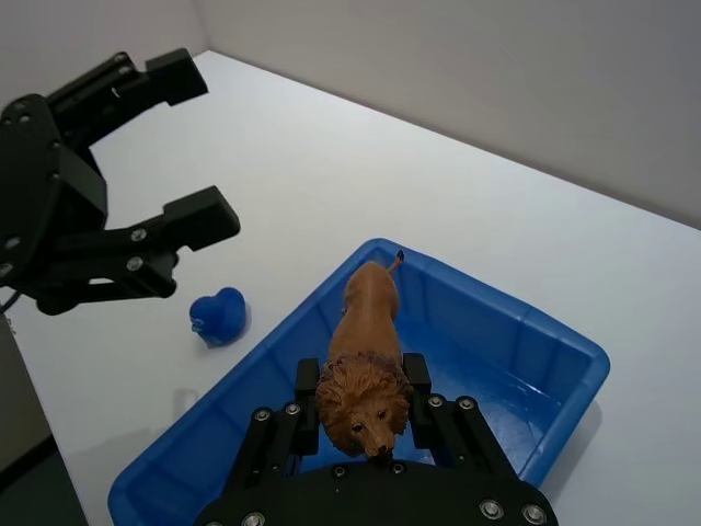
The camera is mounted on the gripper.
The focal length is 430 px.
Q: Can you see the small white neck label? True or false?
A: False.
Q: Give the range difference of the spot at (x=62, y=355) relative to the lion doll at (x=370, y=307). Answer in m. No need to be exact.
A: Roughly 0.23 m farther from the camera.
Q: Report the depth value at the spot at (x=657, y=123). Answer in m. No need to be exact.
A: Approximately 0.35 m.
Q: Along the viewing direction, how far away is the box at (x=570, y=343) (m)? No need to be exact.
A: Depth: 0.24 m.
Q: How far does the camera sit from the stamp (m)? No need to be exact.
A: I don't see any stamp in this image.
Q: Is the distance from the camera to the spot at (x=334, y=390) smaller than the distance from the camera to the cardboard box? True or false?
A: No cardboard box in view, so I can't say.
